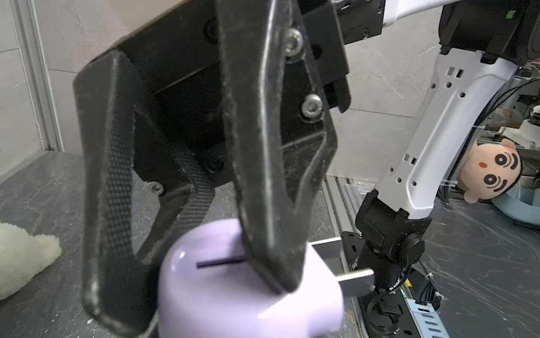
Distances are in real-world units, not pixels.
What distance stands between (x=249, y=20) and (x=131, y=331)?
2.98 inches

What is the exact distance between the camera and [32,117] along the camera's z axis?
26.15 inches

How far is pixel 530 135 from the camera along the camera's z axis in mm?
1153

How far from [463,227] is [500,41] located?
50.4cm

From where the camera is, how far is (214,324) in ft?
0.19

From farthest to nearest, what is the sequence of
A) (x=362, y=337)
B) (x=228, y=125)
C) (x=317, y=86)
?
1. (x=362, y=337)
2. (x=317, y=86)
3. (x=228, y=125)

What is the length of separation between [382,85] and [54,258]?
0.75 meters

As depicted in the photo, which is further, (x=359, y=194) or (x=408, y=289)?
(x=359, y=194)

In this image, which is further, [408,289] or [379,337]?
[408,289]

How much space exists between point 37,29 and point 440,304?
39.18 inches

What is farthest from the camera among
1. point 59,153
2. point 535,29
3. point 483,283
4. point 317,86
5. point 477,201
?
point 477,201

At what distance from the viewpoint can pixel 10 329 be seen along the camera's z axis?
325 millimetres

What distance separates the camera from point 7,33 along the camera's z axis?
1.877 feet

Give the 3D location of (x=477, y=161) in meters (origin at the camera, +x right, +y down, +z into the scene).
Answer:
(0.480, -0.017, 0.735)

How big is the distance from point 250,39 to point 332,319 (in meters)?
0.07

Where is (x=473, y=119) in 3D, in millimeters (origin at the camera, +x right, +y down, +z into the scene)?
(231, -53, 359)

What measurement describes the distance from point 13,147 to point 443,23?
0.86 meters

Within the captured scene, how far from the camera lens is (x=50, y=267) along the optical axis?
0.41 metres

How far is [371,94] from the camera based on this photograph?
0.72m

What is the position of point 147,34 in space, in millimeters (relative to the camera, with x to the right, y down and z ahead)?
(-42, -42, 91)

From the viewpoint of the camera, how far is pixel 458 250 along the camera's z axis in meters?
0.63

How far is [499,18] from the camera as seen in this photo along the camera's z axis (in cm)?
30.9

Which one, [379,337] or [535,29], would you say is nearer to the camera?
[535,29]
